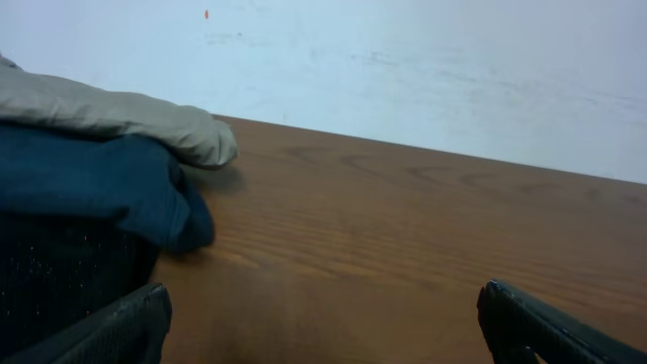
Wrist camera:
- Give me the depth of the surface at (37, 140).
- 221 millimeters
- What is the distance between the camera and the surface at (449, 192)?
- 500 millimeters
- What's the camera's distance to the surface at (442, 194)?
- 490 millimeters
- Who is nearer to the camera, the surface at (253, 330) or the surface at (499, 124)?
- the surface at (253, 330)
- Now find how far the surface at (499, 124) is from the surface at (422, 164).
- 180 millimeters
